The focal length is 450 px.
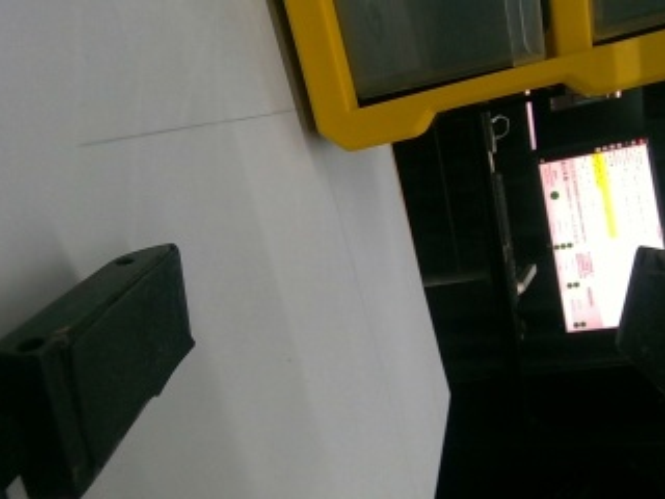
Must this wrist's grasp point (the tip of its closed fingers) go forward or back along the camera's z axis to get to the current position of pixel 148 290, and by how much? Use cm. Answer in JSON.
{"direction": "back", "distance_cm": 4.0}

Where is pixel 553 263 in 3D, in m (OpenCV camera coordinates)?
(0.749, 0.046, 1.474)

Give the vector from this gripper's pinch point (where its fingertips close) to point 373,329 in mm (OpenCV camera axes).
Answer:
(7, 39, 146)

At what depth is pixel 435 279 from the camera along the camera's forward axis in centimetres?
162.2

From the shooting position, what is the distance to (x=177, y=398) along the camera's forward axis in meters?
0.12

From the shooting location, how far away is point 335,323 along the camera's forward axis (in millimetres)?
210

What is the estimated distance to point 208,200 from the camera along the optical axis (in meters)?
0.14

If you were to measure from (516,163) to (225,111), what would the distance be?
157.6 centimetres

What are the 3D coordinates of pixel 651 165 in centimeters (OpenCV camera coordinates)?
(100.6, -26.6, 134.6)

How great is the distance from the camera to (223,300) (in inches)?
5.38

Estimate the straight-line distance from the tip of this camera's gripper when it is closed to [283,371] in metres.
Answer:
0.07

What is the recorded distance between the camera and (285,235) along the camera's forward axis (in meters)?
0.18

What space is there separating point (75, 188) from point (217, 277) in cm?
4.8

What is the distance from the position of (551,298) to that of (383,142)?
156.7cm

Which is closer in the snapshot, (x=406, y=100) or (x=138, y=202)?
(x=138, y=202)

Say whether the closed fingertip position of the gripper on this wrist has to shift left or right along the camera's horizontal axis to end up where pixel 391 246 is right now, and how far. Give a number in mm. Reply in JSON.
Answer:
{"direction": "right", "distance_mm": 25}

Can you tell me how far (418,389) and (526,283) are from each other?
143.6cm

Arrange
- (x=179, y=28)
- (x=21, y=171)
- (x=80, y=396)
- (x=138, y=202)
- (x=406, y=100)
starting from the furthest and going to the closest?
1. (x=406, y=100)
2. (x=179, y=28)
3. (x=138, y=202)
4. (x=21, y=171)
5. (x=80, y=396)

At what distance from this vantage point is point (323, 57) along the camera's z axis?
186 mm

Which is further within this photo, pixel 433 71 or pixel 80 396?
pixel 433 71

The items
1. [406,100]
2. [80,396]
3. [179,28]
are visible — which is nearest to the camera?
[80,396]

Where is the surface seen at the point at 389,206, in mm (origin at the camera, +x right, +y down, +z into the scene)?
(43, -31, 331)

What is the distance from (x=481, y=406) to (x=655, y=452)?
0.41 m

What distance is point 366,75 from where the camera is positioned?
19.6 cm

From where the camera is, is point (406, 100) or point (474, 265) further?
point (474, 265)

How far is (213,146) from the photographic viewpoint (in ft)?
0.47
